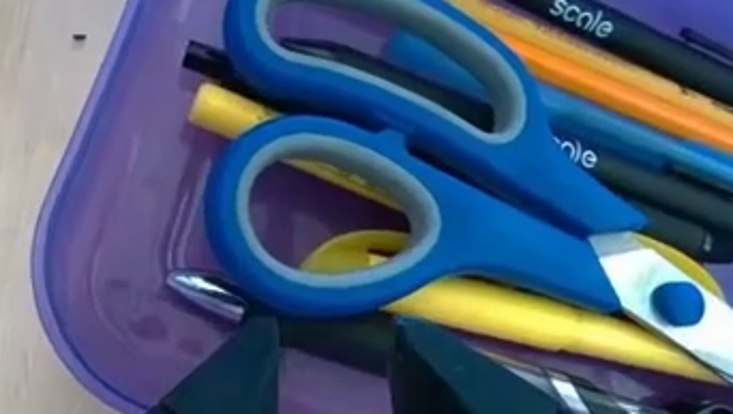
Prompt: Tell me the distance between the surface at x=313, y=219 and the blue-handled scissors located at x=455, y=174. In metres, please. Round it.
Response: 0.03 metres

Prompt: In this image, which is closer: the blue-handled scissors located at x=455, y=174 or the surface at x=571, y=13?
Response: the blue-handled scissors located at x=455, y=174

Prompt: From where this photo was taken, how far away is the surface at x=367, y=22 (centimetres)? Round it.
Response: 17 centimetres

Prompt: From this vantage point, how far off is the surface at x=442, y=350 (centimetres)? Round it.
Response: 9 centimetres

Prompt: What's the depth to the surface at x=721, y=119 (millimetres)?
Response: 199 millimetres

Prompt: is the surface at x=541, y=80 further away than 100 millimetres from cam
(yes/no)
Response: yes

